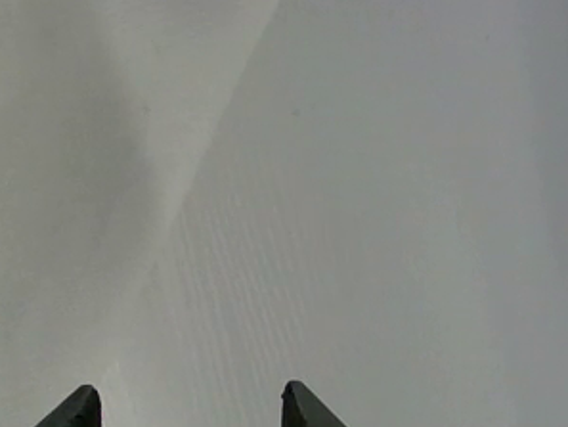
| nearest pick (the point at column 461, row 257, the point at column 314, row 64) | the point at column 314, row 64 |
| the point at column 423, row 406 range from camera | 34.2cm |
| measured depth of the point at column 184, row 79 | 25.7cm |
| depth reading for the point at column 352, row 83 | 30.4cm |
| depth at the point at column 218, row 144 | 26.7cm |
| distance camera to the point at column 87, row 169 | 23.7cm |
